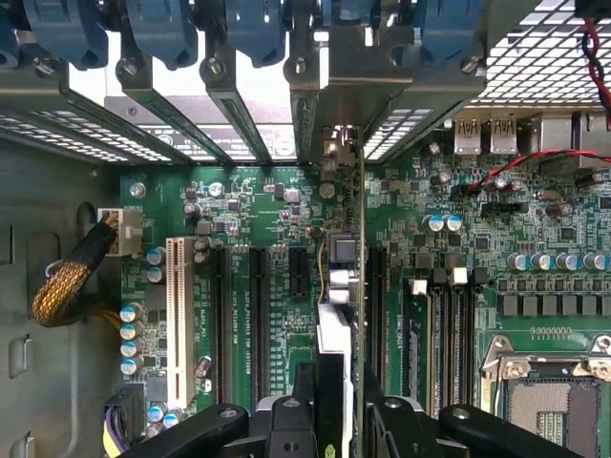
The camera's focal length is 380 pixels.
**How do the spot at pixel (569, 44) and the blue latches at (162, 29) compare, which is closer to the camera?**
blue latches at (162, 29)

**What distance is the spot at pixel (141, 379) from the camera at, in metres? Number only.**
0.199

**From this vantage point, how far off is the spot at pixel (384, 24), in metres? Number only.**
0.087

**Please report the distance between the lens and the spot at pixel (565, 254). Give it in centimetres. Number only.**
19.7

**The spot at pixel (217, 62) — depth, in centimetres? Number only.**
8.8

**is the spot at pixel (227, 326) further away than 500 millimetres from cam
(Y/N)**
N

